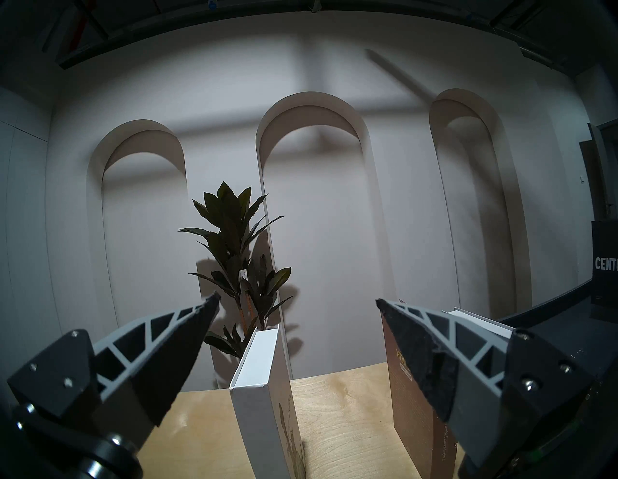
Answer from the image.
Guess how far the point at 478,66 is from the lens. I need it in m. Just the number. 1.701
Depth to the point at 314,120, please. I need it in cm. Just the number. 177.4
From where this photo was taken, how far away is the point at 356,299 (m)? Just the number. 1.744
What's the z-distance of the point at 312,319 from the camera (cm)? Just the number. 172.7
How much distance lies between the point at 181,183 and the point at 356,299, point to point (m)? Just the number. 1.566
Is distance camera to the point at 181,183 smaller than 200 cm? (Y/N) Y
